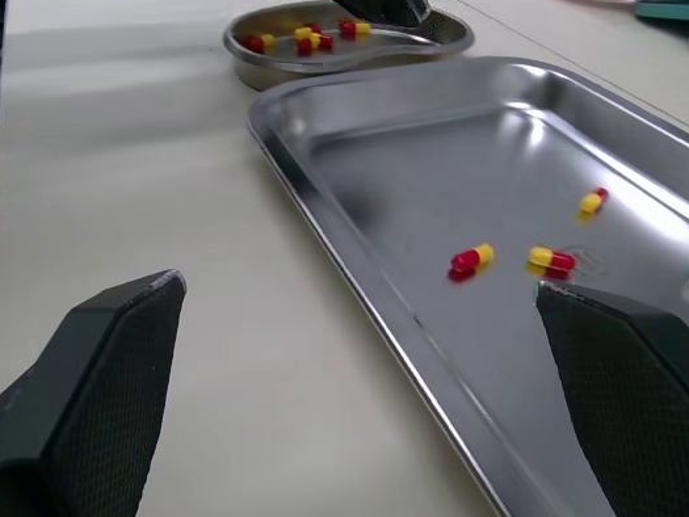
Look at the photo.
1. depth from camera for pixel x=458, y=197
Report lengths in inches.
10 in.
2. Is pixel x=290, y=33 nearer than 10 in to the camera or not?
No.
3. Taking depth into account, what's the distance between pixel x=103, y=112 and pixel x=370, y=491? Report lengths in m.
0.26 m.
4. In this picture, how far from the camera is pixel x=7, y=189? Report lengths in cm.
23 cm.
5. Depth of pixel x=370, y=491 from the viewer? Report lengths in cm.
14 cm.
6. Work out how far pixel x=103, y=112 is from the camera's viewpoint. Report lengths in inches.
11 in.
